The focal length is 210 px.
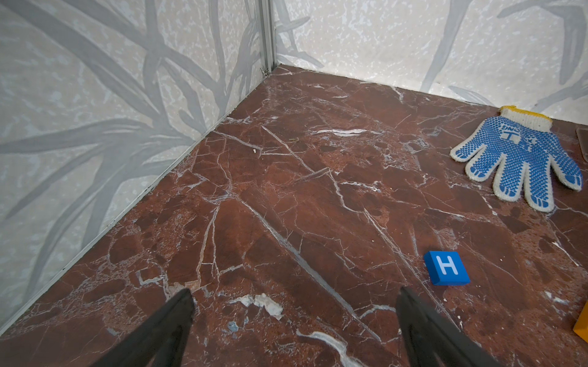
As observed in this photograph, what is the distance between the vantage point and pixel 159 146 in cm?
36.3

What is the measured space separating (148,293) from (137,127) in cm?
23.5

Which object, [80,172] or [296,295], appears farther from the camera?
[80,172]

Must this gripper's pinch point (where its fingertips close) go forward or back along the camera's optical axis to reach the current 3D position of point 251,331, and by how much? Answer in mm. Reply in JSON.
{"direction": "forward", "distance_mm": 102}

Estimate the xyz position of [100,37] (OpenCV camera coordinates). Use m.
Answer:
(-0.236, -0.167, 0.252)

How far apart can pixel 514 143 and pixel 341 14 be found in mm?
395

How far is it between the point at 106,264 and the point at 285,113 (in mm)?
337

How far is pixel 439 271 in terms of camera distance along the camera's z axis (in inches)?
8.28

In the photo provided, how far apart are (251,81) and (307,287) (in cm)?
50.3

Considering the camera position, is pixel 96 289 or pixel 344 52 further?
pixel 344 52

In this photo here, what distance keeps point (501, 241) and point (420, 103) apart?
0.901 feet

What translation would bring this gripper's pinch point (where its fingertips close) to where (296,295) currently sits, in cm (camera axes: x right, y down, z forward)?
(0.4, 5.8, 11.9)

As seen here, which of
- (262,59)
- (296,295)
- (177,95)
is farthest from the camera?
(262,59)

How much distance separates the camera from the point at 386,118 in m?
0.39

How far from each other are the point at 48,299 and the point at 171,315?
25.9 cm

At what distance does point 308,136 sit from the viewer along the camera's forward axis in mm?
362

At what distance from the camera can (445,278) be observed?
20.6 centimetres

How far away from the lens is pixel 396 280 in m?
0.22

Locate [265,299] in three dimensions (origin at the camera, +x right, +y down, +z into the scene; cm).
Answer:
(-2.8, 11.2, 21.1)

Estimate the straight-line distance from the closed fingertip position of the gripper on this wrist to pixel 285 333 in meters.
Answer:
0.13

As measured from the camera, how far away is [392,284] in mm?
217

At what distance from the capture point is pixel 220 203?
11.12 inches

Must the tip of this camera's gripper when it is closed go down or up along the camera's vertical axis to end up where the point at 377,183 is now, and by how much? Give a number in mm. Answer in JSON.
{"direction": "up", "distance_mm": 50}

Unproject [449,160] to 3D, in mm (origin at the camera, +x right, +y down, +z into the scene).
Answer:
(244, -32, 321)

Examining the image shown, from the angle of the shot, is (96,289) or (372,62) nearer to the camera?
(96,289)

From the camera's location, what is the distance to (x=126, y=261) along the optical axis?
0.24 metres

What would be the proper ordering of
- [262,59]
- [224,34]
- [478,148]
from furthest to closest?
1. [262,59]
2. [224,34]
3. [478,148]
